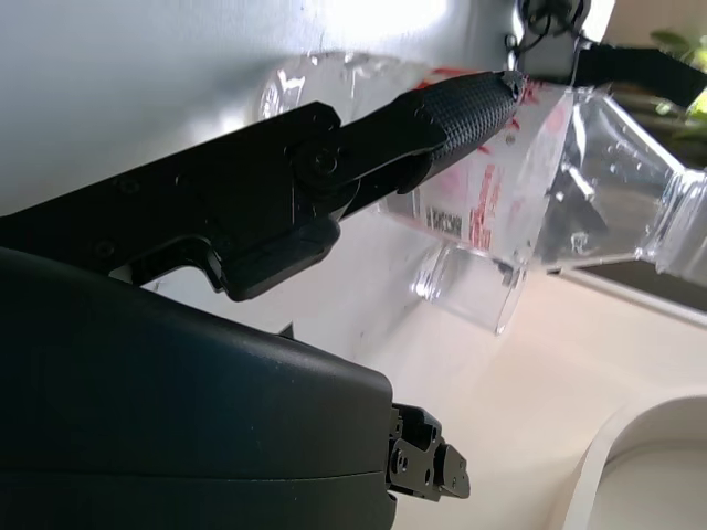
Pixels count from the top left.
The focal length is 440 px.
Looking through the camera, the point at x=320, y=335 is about 28 centimetres away.
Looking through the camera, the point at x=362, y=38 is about 22 centimetres away.
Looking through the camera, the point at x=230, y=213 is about 7 centimetres away.
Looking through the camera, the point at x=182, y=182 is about 7 centimetres away.
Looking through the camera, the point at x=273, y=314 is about 22 centimetres away.
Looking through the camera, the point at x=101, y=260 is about 6 centimetres away.
